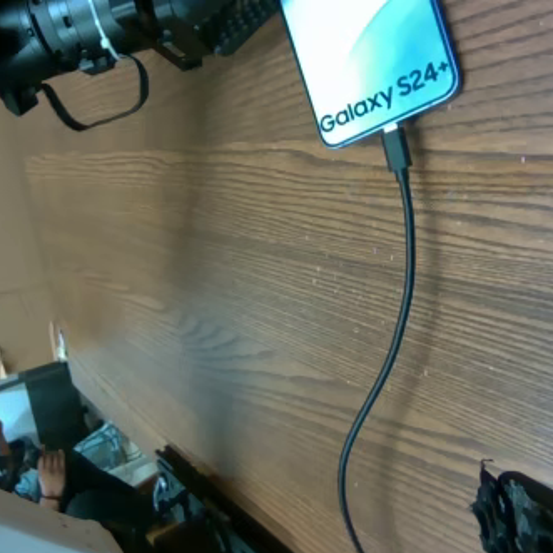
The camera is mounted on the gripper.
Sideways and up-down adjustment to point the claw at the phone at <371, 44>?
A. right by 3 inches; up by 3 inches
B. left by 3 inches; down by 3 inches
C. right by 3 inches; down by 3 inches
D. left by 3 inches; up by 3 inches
A

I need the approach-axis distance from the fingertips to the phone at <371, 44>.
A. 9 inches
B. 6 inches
A

